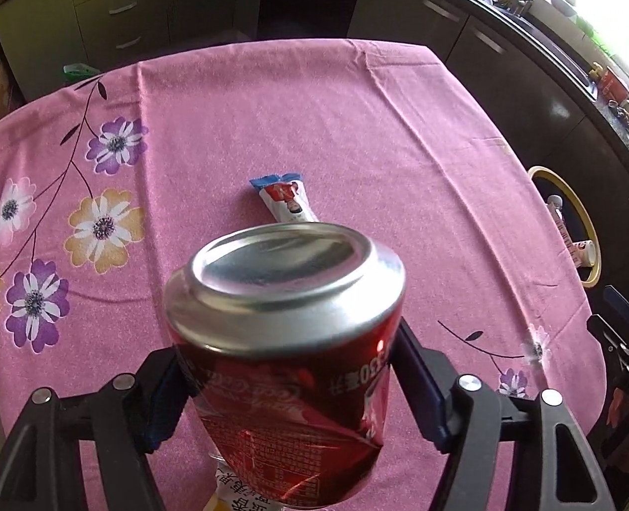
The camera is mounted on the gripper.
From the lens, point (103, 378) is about 6.1 inches away.
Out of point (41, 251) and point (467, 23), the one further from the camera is point (467, 23).
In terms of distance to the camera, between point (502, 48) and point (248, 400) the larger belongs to point (502, 48).
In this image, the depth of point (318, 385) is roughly 2.8 inches.
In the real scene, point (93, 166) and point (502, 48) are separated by 36.2 inches, point to point.
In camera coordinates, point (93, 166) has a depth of 8.4 inches.
